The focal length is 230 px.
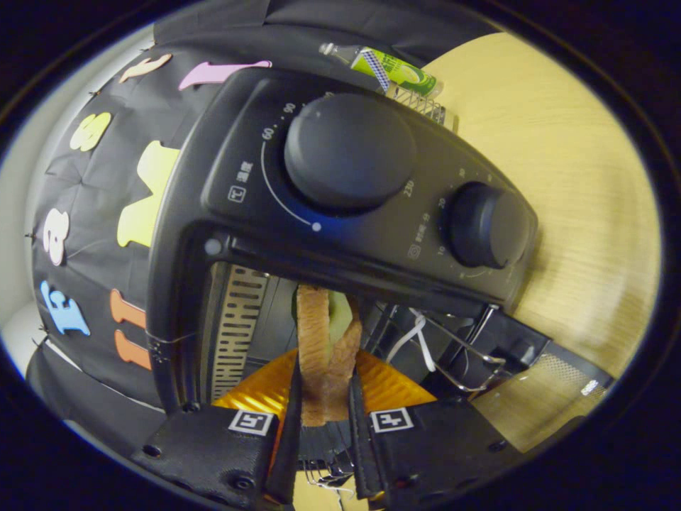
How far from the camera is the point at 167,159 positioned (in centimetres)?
45.8

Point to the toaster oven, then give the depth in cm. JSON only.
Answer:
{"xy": [262, 213], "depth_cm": 5.2}

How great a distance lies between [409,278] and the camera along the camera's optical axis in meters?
0.068

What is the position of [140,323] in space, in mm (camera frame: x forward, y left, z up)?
(468, 592, -225)

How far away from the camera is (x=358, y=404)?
77 millimetres

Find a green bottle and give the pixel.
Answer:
(393, 69)

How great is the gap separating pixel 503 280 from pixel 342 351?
85 millimetres

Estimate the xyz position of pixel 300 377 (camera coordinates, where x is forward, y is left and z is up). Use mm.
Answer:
(99, 19, -69)

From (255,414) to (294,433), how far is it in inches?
0.64

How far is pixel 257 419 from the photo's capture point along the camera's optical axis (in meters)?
0.057

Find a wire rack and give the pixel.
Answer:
(446, 348)

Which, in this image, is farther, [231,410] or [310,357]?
[310,357]

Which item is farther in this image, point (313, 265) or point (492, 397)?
point (492, 397)

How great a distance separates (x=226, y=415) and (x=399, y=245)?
8.9 cm

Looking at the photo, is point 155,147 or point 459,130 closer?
point 459,130

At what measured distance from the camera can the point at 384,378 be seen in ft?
0.326

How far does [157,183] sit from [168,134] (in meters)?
0.189

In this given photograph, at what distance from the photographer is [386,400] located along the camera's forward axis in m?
0.080

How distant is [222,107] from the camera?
4.2cm

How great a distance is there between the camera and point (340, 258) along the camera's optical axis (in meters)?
0.061
